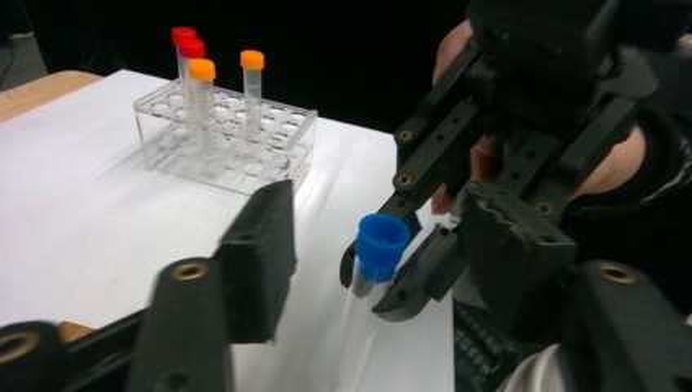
camera depth of the blue cap at [382, 239]: 0.118 m
the blue cap at [382, 239] est. width: 0.015 m
the blue cap at [382, 239] size along longest axis: 0.023 m
range to the red cap at [191, 44]: 0.312 m
